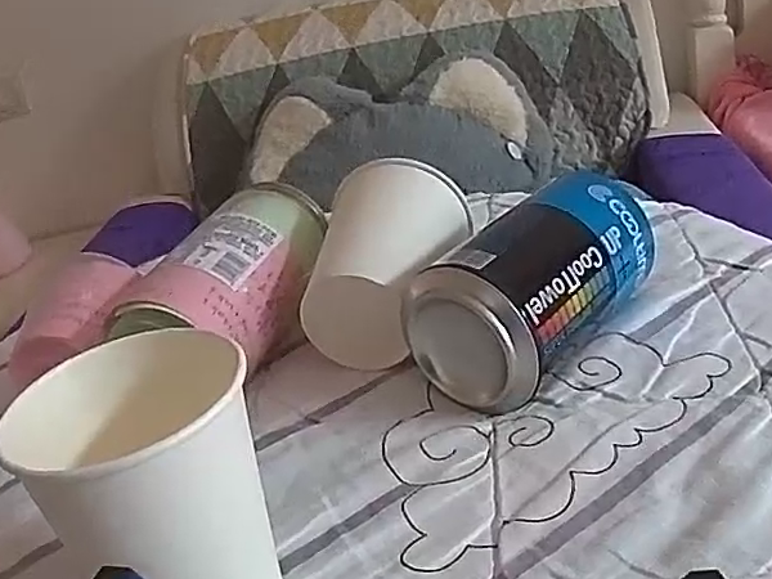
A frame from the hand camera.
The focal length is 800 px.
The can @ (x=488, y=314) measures 6 cm across.
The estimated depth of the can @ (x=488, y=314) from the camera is 28 cm.
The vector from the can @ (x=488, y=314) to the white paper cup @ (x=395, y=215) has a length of 9 cm.
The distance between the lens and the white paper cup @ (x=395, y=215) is 35 cm.
